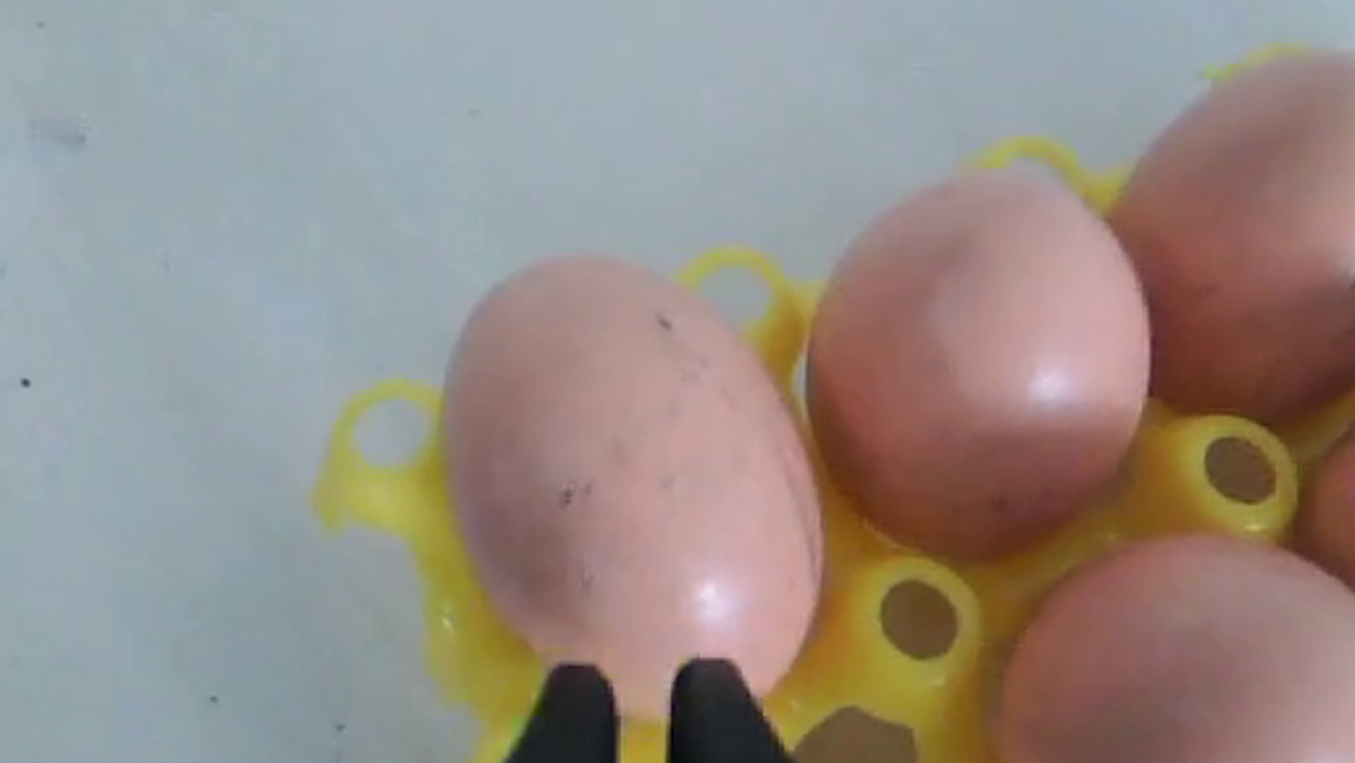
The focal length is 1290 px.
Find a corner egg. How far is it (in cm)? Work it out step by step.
Pixel: (635, 477)
Edge pixels: (458, 528), (799, 437)
Span in the image = √((799 - 458)² + (528 - 437)²) = 353 px
Physical span ≈ 4.3 cm
Distance from the camera = focal length × physical span / span in the image = 1290 × 4.3 / 353 = 15.7 cm
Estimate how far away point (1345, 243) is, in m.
0.162
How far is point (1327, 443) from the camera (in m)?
0.174
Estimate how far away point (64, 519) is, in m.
0.205
